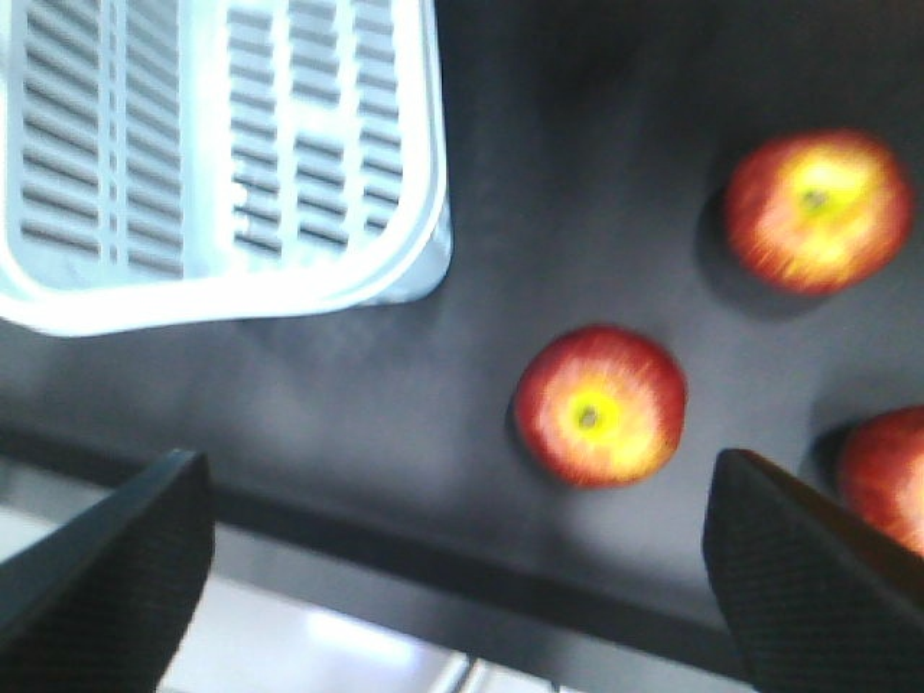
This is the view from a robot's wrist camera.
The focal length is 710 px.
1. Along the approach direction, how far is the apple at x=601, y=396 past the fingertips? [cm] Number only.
18
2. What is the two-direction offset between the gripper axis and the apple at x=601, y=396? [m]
0.06 right / 0.07 down
